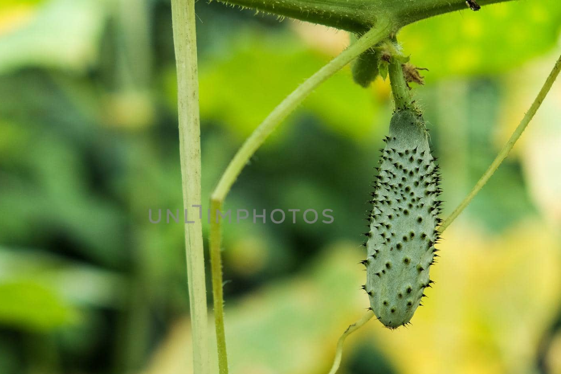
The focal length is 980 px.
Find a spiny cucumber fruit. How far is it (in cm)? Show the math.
Position in the image: (402, 220)
Edge pixels: (392, 328), (411, 105)
Size in the image = sqrt((411 - 392)**2 + (328 - 105)**2) = 224 px
Real size ~ 7.4 cm
Distance = focal length * real size / size in the image = 980 * 7.4 / 224 = 32.4 cm
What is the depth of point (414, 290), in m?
0.32
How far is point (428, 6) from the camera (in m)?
0.33
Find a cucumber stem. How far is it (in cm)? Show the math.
Position in the image: (398, 84)
Edge pixels: (392, 55), (403, 108)
Size in the image = sqrt((403 - 392)**2 + (108 - 55)**2) = 54 px
Real size ~ 1.8 cm
Distance = focal length * real size / size in the image = 980 * 1.8 / 54 = 32.7 cm
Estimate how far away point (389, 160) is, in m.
0.33
